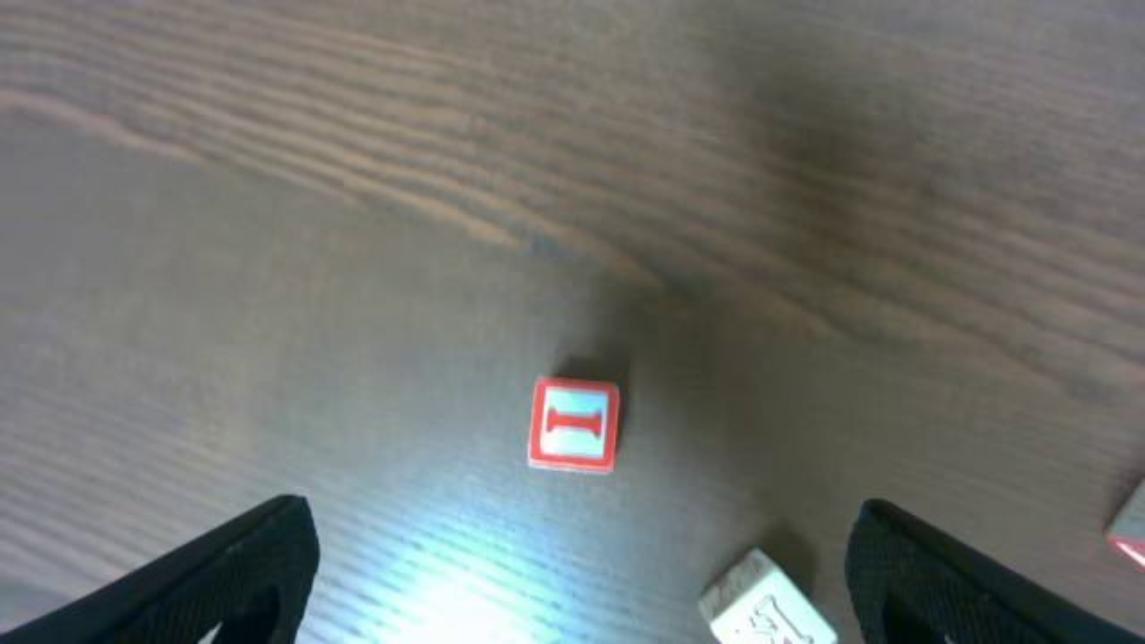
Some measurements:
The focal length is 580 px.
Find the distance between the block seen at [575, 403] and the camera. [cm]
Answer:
about 20.4 centimeters
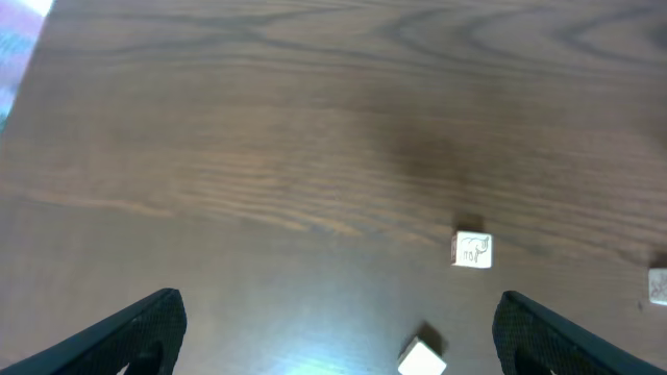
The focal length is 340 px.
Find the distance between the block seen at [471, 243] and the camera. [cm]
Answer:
about 30.9 centimeters
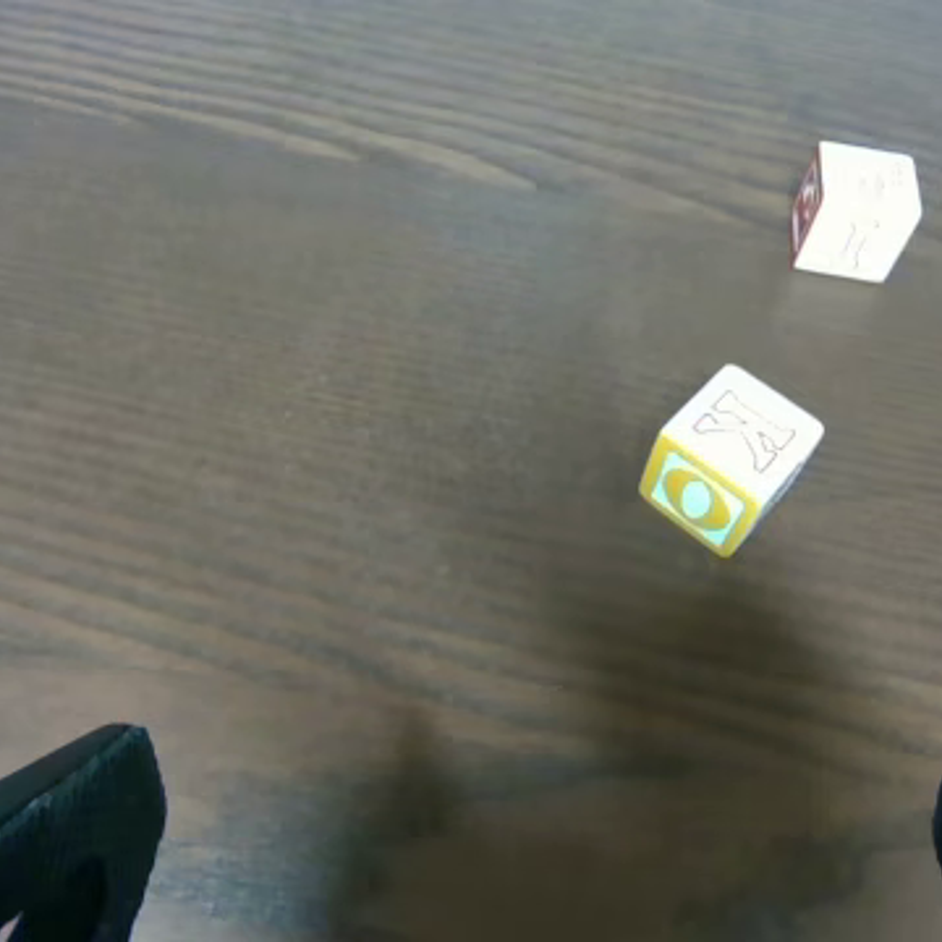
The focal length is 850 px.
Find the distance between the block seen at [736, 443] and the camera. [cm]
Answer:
about 20.2 centimeters
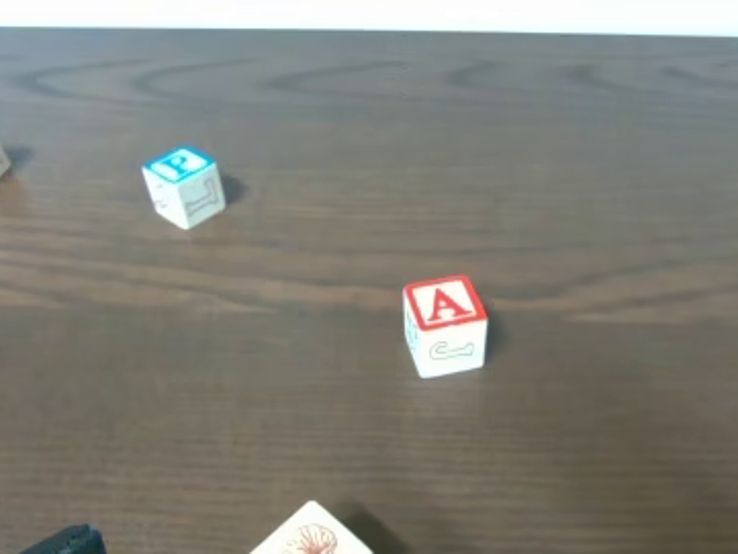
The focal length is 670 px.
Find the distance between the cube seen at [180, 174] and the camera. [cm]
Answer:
about 35.4 centimeters
